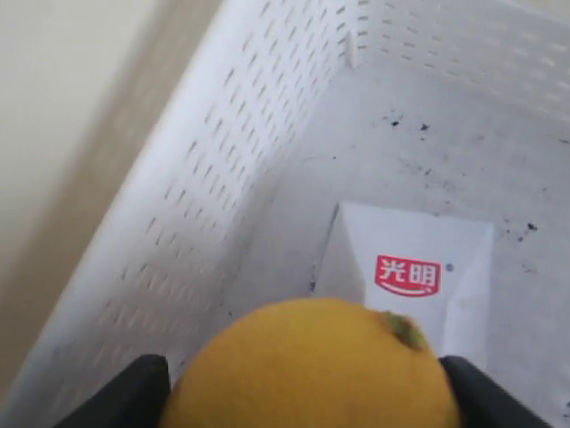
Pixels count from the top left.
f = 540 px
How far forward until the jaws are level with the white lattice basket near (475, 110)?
10.4 cm
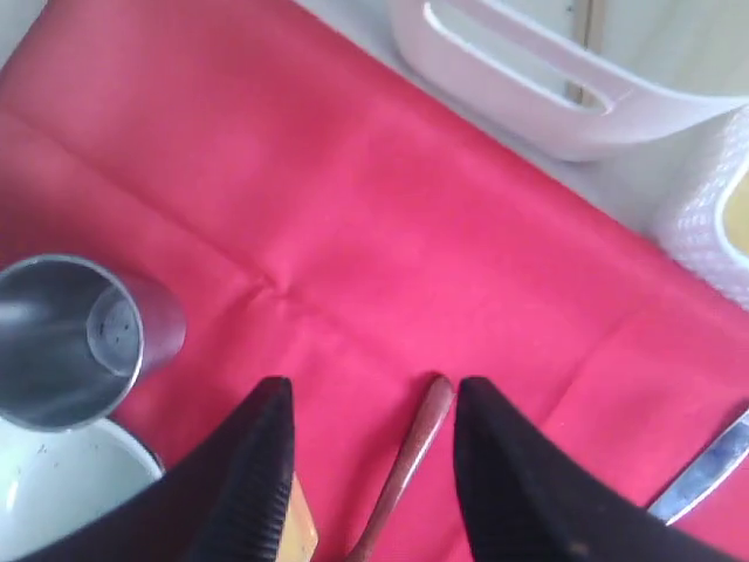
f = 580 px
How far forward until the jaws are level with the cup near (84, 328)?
19.3 cm
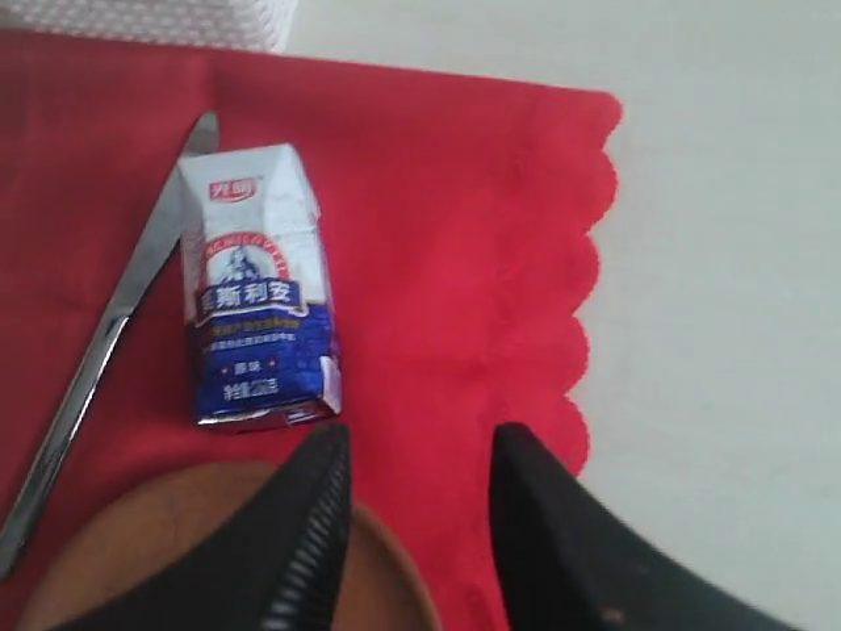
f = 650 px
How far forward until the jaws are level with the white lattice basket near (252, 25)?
21.5 cm
